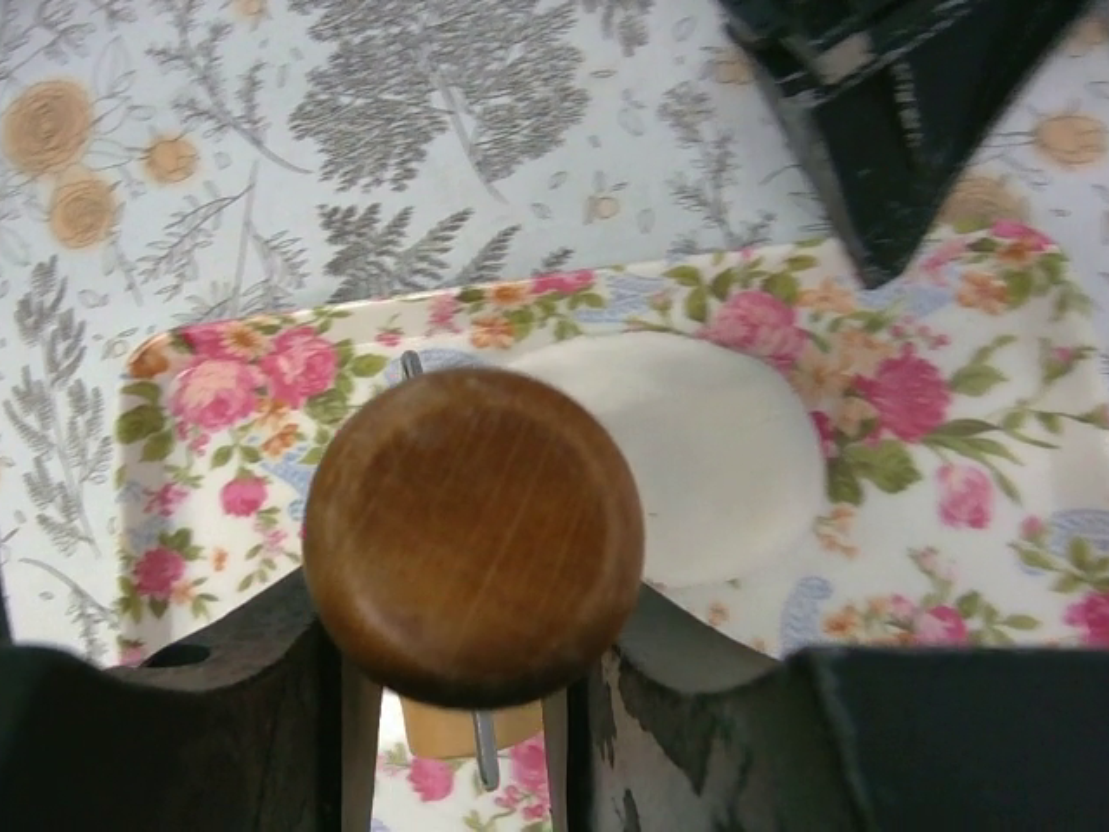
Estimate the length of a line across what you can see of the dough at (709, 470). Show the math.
Real span ≈ 8.3 cm
Endpoints: (623, 335), (769, 563)
Apparent span = √((769 − 623)² + (563 − 335)²) = 271 px
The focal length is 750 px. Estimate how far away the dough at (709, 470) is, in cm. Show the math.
Depth = focal length × real span / apparent span = 750 × 8.3 / 271 = 23.0 cm
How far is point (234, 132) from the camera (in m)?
0.276
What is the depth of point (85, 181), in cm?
28.2
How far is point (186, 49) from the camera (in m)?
0.285
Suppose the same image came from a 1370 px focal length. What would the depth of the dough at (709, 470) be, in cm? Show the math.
Depth = focal length × real span / apparent span = 1370 × 8.3 / 271 = 42.0 cm
